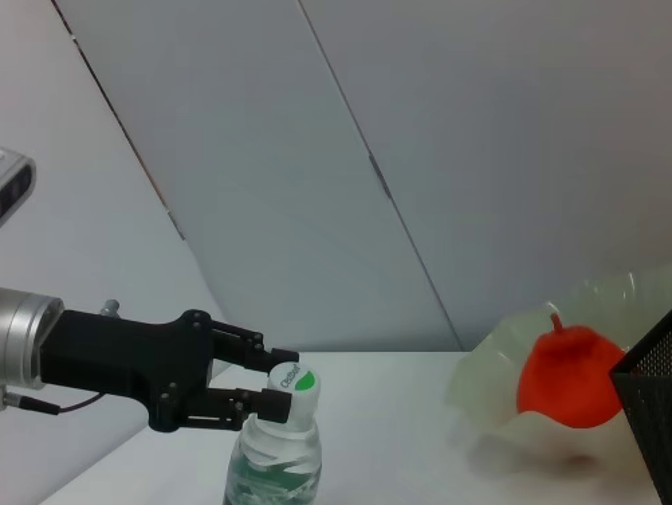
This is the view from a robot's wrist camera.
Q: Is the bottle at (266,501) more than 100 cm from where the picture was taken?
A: Nope
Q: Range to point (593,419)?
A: About 52.8 cm
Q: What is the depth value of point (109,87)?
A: About 104.3 cm
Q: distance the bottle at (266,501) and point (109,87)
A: About 70.4 cm
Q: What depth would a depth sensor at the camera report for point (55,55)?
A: About 101.8 cm
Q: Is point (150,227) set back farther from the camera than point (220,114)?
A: Yep
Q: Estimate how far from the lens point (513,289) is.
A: About 75.6 cm
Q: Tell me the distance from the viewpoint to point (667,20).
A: About 54.6 cm
